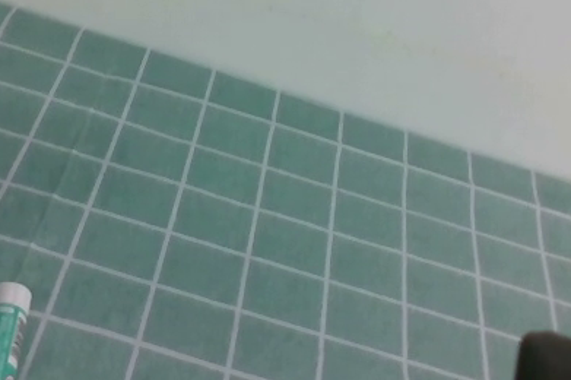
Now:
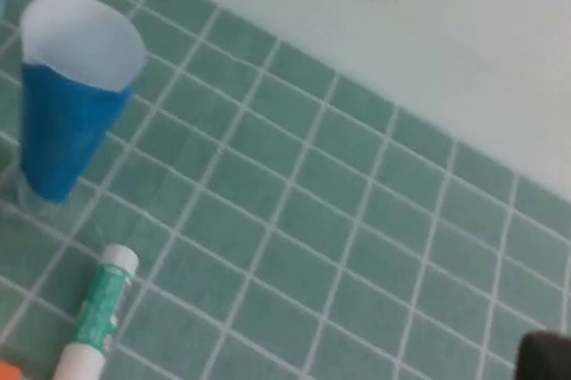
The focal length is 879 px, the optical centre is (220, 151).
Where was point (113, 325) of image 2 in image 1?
[12, 365]
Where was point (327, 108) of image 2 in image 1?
[208, 106]
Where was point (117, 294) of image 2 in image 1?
[11, 332]
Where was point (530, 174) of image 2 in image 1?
[420, 129]
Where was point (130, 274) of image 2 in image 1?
[23, 309]
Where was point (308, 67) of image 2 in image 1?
[181, 70]
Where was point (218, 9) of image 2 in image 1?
[81, 31]
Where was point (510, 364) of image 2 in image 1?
[434, 315]
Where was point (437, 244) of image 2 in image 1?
[340, 214]
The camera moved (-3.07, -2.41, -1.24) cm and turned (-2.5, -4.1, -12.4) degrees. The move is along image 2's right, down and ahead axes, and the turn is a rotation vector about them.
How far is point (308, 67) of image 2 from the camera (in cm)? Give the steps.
Match in image 1: (181, 70)
Lens distortion: small
Corrected for the turn = (181, 70) rotated by (2.5, 4.1, 12.4) degrees = (266, 32)
Shift in x = 266 - 308 = -42 px
Pixels from centre = 266 - 220 = 46 px
Depth = (focal length * move right - pixels from centre * move ahead) / shift = (879 * (-3.07) - 46 * (-1.24)) / (-42) = (-2698.53 - (-57.04)) / (-42) = -2641.49 / (-42) = 62.9 cm
